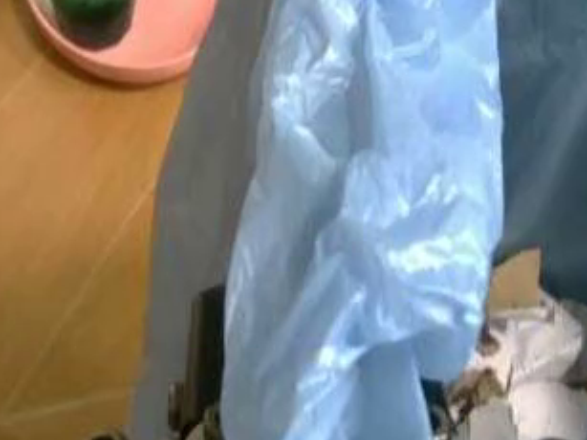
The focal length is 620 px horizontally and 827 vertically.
Quick one: depth of the bin near (x=542, y=368) in centimetres? Answer in JSON.
=> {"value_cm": 23.9}
Distance, the bin near (x=542, y=368) to point (x=528, y=391) in centimetres? Answer in JSON.
=> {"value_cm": 0.8}
How far from the camera would you say point (x=111, y=333) is in centimetres? Answer in JSON.
=> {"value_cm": 46.7}
How far off is point (x=111, y=333) from point (x=563, y=16) in centimetres? Answer in JSON.
=> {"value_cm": 36.7}
Depth order question: does point (x=563, y=16) come after point (x=127, y=169) going away from the camera? Answer in JSON.
=> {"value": false}
Give the depth of point (x=582, y=129) relative to the camera. Report lengths in centimetres. Answer in JSON.
=> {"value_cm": 21.0}
What's the distance from my viewpoint to point (x=528, y=391) in centimetres? Answer in JSON.
=> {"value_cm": 24.1}
So how far is point (x=60, y=255) from point (x=582, y=129) in centimetres? Answer in JSON.
=> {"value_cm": 39.1}
